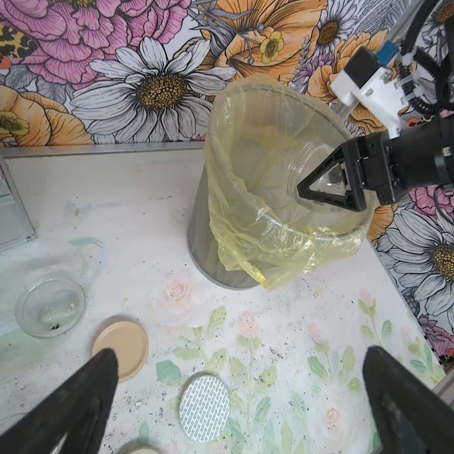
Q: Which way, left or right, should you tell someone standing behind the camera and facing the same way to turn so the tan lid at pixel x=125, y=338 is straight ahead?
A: Left
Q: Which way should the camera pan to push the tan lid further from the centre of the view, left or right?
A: Right
